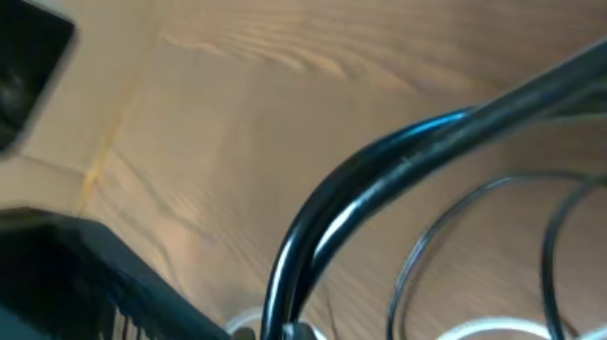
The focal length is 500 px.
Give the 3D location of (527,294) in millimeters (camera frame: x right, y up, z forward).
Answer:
(108, -61, 251)

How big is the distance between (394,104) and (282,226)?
13.0 centimetres

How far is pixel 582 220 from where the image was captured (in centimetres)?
24.5

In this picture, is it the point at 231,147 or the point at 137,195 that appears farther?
the point at 137,195

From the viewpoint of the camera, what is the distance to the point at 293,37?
489 mm

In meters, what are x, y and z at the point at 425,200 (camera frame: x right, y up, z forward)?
(0.073, -0.019, 0.315)

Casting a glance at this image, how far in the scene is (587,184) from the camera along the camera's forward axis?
249mm

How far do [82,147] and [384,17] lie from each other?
59.2cm

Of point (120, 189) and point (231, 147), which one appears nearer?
point (231, 147)

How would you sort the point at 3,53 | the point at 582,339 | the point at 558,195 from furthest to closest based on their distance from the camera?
1. the point at 558,195
2. the point at 582,339
3. the point at 3,53

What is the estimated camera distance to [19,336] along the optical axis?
8.7cm

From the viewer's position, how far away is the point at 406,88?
35.7 centimetres

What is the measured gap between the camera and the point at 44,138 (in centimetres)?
76.3

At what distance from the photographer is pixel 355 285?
0.33 meters

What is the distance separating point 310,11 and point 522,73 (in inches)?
9.45

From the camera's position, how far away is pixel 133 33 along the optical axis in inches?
31.27

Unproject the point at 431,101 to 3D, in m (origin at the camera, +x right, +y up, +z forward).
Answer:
(0.082, 0.044, 0.337)

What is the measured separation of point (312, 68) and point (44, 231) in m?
0.34

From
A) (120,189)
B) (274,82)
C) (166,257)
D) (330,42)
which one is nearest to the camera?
(330,42)

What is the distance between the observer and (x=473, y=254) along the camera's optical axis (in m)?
0.28

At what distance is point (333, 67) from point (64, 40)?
322 millimetres

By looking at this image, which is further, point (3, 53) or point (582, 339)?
point (582, 339)

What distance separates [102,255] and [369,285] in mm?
222
